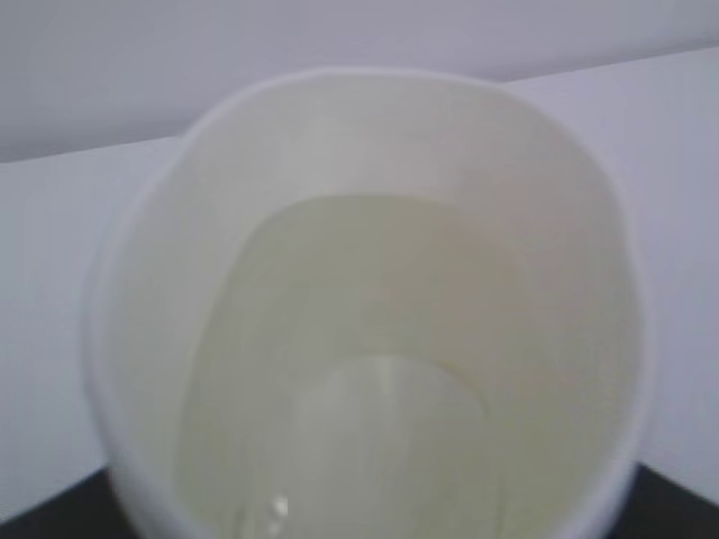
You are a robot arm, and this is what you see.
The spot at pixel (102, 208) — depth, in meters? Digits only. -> 0.307
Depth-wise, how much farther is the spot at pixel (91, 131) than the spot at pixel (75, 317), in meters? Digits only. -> 0.129
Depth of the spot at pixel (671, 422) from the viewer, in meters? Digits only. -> 0.219
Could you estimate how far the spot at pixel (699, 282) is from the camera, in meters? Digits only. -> 0.282
